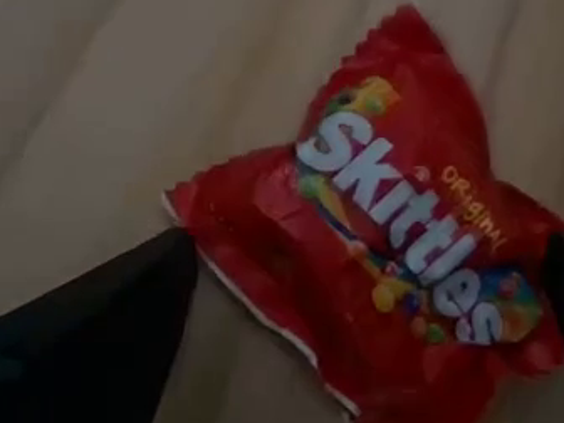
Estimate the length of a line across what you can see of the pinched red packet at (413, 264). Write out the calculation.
Actual span: about 6.5 cm
Edge pixels: (302, 125), (502, 376)
Span in pixels = sqrt((502 - 302)^2 + (376 - 125)^2) = 321 px
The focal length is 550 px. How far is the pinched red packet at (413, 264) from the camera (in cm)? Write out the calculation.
Distance = focal length * actual span / span in pixels = 550 * 6.5 / 321 = 11.1 cm
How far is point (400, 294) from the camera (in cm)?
10.4
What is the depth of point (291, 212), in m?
0.106
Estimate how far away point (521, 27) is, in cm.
15.0
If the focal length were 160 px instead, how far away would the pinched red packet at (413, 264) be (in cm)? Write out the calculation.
Distance = focal length * actual span / span in pixels = 160 * 6.5 / 321 = 3.2 cm
